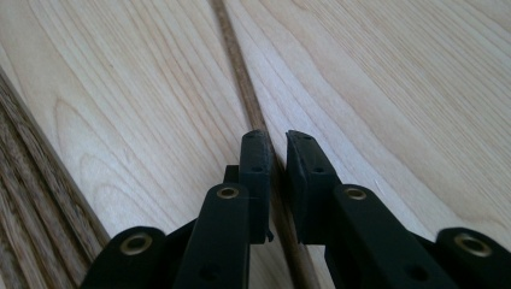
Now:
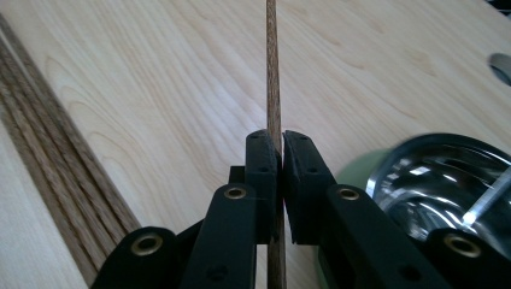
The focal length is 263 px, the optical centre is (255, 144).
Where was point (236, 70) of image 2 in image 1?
[367, 106]
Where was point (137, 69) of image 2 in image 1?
[201, 113]
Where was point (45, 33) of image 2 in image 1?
[52, 54]
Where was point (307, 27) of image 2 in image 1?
[475, 11]
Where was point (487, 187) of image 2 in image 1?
out of view
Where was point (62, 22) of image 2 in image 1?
[76, 32]
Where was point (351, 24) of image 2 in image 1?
out of view
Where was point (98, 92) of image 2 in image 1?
[139, 162]
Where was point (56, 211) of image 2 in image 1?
out of view
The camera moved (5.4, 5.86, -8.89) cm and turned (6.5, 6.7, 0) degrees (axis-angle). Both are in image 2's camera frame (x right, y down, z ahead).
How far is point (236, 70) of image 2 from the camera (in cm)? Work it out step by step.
Match in image 1: (367, 106)
Lens distortion: small
Corrected for the turn = (367, 106) rotated by (-6.5, -6.7, 0) degrees = (331, 137)
Parallax in x = 331 - 236 = 95 px
Pixels from centre = 331 - 255 = 76 px
Depth = (focal length · move right - pixels from centre · move ahead) / parallax = (263 · 5.4 - 76 · (-8.89)) / 95 = (1420.2 - (-675.64)) / 95 = 2095.84 / 95 = 22.1 cm
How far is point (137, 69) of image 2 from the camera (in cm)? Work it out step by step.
Match in image 1: (201, 113)
Lens distortion: small
Corrected for the turn = (201, 113) rotated by (-6.5, -6.7, 0) degrees = (168, 143)
Parallax in y = 143 - 69 = 74 px
Pixels from centre = 143 - 144 = -1 px
Depth = (focal length · move down - pixels from centre · move ahead) / parallax = (263 · 5.86 - (-1) · (-8.89)) / 74 = (1541.18 - 8.89) / 74 = 1532.29 / 74 = 20.7 cm
